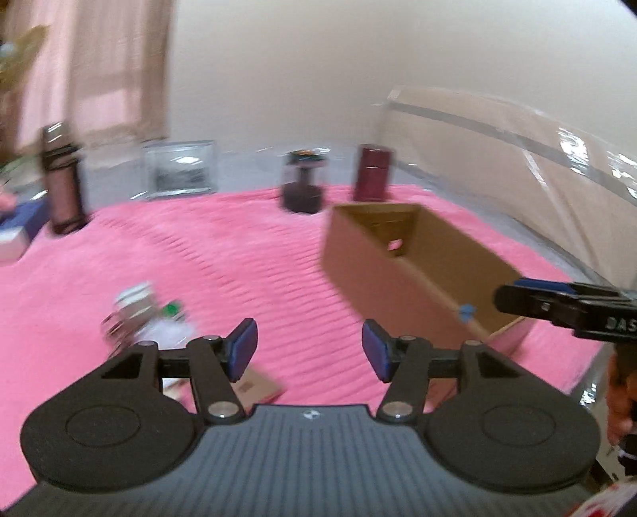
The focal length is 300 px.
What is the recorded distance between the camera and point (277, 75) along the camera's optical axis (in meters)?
1.316

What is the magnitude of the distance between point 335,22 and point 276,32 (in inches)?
13.77

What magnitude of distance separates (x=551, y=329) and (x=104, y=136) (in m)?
2.491

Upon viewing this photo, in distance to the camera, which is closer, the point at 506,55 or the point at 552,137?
the point at 552,137

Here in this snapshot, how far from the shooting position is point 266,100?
1.361m

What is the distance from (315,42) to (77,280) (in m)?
1.526

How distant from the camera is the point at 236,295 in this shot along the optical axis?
0.474m

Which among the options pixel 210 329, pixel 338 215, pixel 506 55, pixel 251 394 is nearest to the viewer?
pixel 251 394

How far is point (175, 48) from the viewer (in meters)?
1.031

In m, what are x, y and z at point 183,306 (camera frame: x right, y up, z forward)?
(-0.201, -0.087, 0.436)

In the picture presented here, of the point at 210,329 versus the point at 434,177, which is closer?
the point at 210,329

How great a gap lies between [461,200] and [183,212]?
1.059 m

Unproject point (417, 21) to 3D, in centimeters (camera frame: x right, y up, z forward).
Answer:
(65.1, 140.9, 132.0)

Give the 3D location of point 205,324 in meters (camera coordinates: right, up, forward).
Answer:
(-0.155, -0.107, 0.410)

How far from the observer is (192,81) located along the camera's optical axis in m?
1.155

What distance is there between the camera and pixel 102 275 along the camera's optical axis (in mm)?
467

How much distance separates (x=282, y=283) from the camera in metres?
0.516

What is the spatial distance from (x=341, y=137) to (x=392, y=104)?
397 millimetres

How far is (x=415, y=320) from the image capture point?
1.104ft

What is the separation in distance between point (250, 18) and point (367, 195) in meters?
1.095

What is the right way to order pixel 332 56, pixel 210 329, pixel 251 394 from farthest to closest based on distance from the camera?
pixel 332 56 > pixel 210 329 > pixel 251 394

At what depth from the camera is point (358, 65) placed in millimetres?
1451

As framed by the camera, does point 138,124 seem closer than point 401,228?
No
